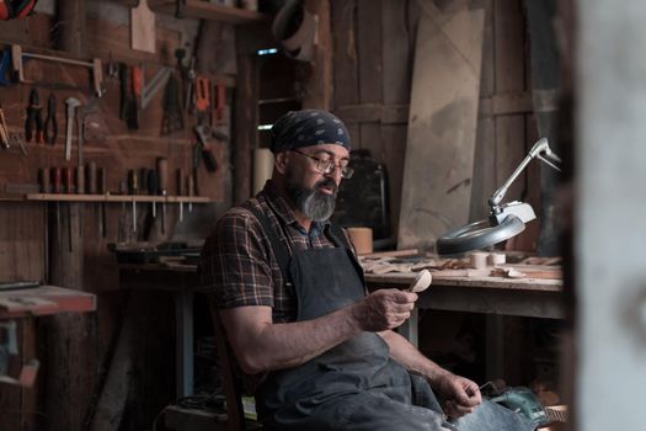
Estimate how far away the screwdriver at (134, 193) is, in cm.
478.1
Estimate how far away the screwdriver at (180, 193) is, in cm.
504.7
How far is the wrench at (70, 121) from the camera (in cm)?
448.8
